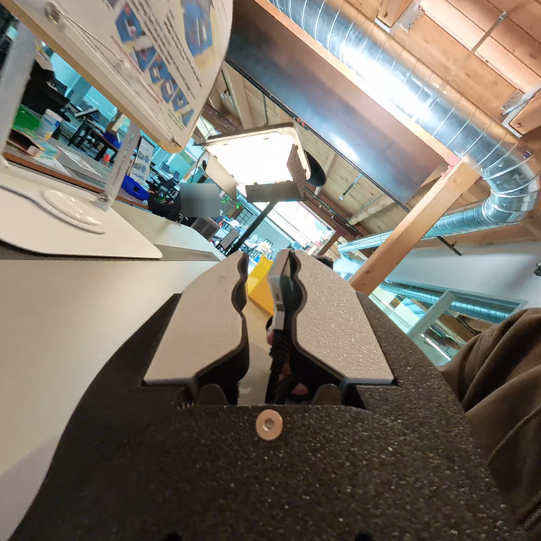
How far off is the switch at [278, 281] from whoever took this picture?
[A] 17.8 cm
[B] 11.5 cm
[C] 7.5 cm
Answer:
[A]
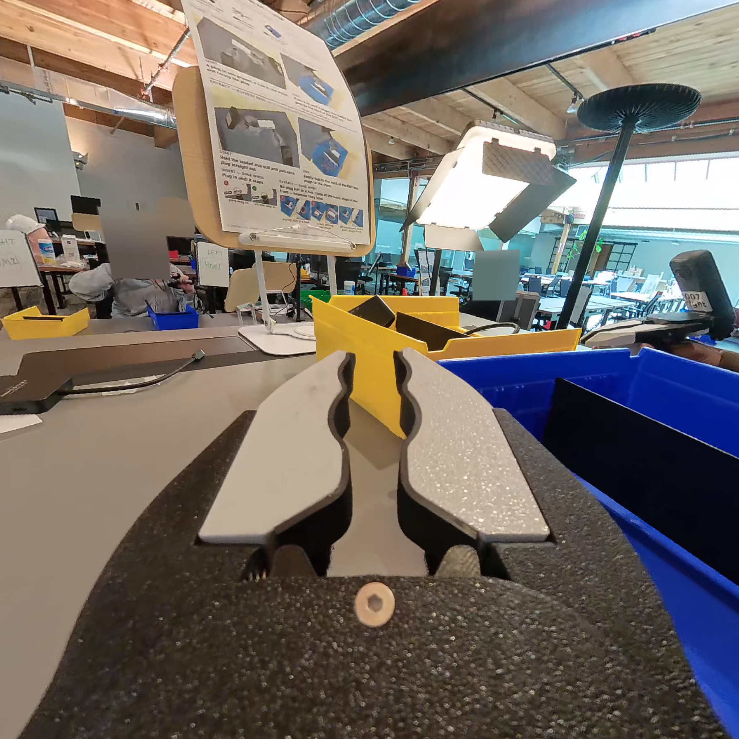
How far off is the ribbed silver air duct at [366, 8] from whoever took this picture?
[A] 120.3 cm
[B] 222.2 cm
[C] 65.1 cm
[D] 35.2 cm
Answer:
[B]
